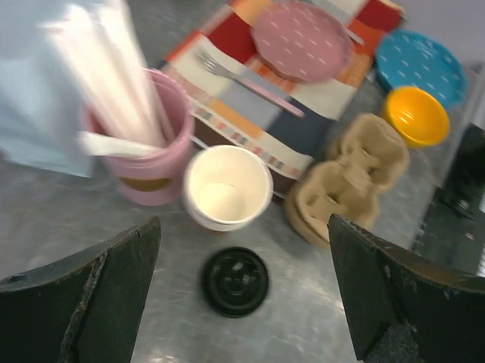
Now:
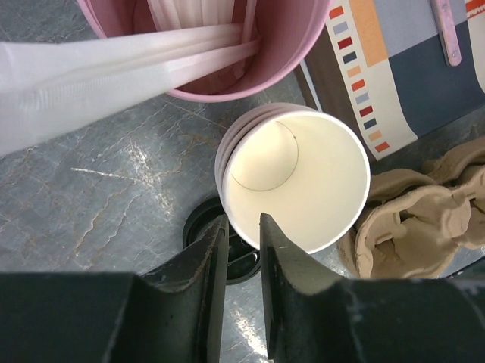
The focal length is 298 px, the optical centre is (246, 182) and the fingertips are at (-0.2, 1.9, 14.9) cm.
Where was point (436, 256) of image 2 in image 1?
[367, 204]
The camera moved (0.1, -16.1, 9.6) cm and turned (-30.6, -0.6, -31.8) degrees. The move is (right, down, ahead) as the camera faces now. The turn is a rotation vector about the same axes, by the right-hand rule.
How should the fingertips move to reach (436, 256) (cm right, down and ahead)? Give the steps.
Same point in image 1: (367, 204)
Lens distortion: small
Corrected for the turn = (367, 204) rotated by (30.6, 0.6, 31.8) degrees = (390, 113)
Disparity in y = 113 − 256 = -143 px
Pixels from centre = 113 − 182 = -69 px
Depth = (focal length × move down − pixels from centre × move ahead) ÷ disparity = (298 × (-16.1) − (-69) × 9.6) ÷ (-143) = (-4797.8 − (-662.4)) ÷ (-143) = -4135.4 ÷ (-143) = 28.9 cm
Right of the camera ≈ 18.6 cm
Down from the camera ≈ 7.3 cm
From the fingertips = (right, down, depth) − fingertips = (18.6, 7.3, 28.9) − (-0.2, 1.9, 14.9) = (18.8, 5.4, 14.0) cm
Would closing now pinch that exact spot? no
